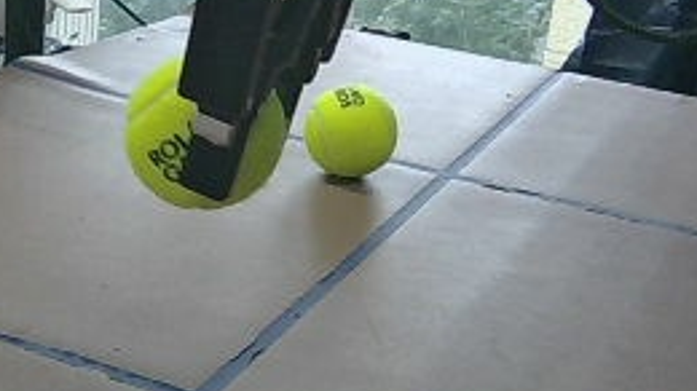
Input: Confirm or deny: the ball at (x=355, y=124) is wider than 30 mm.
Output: Yes.
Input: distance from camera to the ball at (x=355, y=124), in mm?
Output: Approx. 869 mm.
